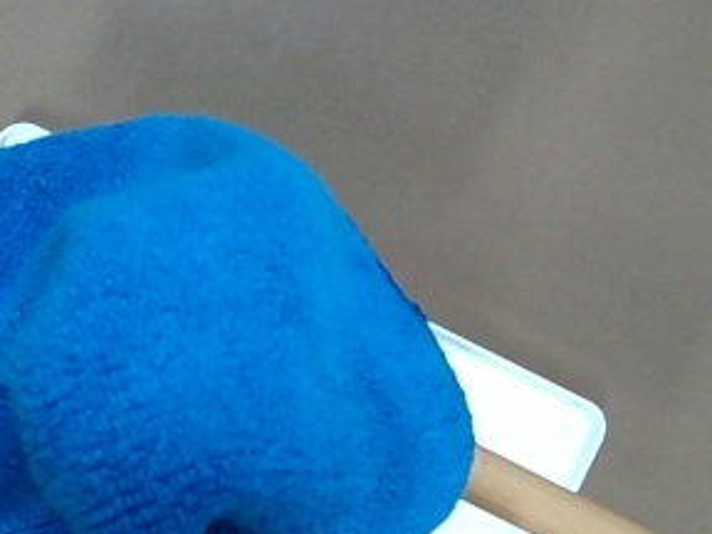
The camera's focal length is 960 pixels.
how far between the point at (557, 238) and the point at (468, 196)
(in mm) roughly 37 millimeters
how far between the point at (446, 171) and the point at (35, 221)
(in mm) roughly 203 millimeters
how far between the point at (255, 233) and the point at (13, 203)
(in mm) roughly 47 millimeters
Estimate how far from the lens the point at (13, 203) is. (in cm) roughly 17.2 centimeters
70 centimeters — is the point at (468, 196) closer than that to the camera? yep
